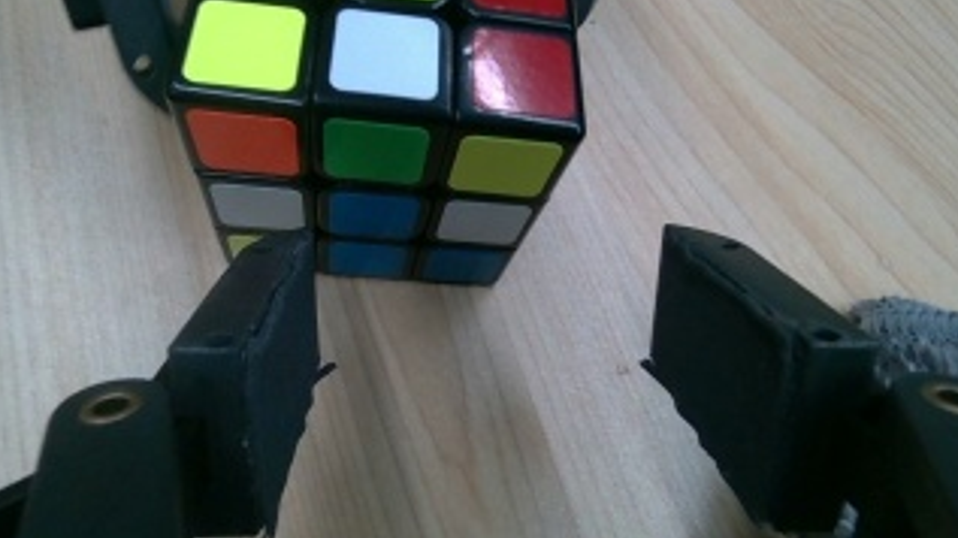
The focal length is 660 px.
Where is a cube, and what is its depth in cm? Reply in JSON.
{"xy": [376, 61], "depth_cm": 7.4}
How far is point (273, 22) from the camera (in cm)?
7.5
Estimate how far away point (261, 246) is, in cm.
8.7
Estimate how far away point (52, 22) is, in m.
0.15
